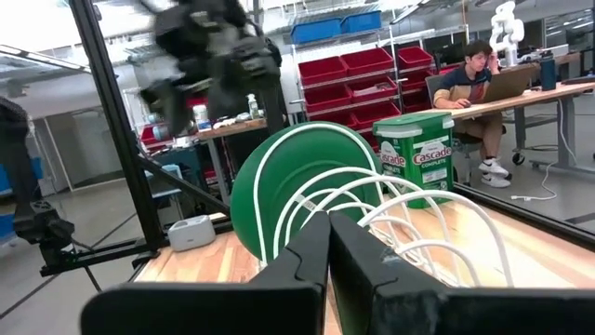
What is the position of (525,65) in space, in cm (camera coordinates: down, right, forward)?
(-84.9, 185.8, 243.4)

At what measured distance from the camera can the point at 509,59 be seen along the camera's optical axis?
10.135 feet

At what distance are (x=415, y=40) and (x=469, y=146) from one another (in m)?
2.333

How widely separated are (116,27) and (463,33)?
513.3cm

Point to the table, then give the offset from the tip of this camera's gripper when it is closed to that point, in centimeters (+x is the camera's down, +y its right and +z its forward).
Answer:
[507, 100], offset (-55.3, 161.9, 222.0)

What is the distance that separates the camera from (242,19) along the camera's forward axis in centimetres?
44.4

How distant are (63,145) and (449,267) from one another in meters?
5.450

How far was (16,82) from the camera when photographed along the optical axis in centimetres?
415.8

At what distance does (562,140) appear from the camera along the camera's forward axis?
8.777 feet

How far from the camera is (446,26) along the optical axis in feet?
15.370

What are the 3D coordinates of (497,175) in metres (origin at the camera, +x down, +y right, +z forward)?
(0.056, 1.852, 2.773)

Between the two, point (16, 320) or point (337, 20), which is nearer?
point (16, 320)

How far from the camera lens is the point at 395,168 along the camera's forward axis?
2.246ft

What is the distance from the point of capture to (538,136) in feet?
11.025

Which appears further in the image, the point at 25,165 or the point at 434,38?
the point at 434,38

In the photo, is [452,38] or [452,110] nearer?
[452,110]

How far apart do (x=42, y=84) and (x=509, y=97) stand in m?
5.735

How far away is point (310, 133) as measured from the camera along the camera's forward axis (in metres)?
0.396
